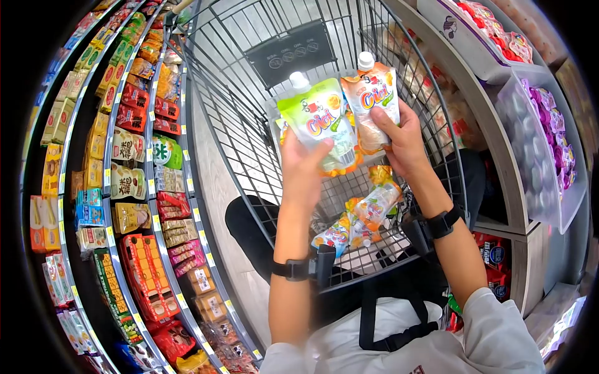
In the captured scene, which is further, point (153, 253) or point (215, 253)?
point (215, 253)

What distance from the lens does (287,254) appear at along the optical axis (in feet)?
0.911

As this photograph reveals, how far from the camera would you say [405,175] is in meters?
0.278

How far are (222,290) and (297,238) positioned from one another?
1096mm

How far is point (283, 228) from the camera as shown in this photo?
0.898 ft

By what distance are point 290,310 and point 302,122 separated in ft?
0.944

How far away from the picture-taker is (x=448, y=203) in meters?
0.249

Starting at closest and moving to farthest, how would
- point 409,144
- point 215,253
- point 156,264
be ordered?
1. point 409,144
2. point 156,264
3. point 215,253

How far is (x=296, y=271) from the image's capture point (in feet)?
0.917

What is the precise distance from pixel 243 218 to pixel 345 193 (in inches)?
12.95

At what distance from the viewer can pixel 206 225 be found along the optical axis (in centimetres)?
115.1

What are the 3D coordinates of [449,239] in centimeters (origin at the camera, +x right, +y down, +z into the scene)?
(21.6, 6.9, 24.6)

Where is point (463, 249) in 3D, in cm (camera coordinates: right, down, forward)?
(23.0, 8.2, 22.2)

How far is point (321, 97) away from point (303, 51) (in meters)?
0.355

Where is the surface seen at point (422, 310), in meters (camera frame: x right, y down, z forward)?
(0.242, 0.256, 0.323)

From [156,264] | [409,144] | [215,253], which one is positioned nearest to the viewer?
[409,144]

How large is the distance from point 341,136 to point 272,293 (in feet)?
0.873

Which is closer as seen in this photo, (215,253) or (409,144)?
(409,144)

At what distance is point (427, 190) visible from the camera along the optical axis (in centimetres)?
25.8

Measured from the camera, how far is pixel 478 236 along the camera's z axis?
1.526 ft

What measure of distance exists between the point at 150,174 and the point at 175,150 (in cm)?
30.1

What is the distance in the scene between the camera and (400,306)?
342 mm

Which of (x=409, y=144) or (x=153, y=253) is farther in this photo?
(x=153, y=253)
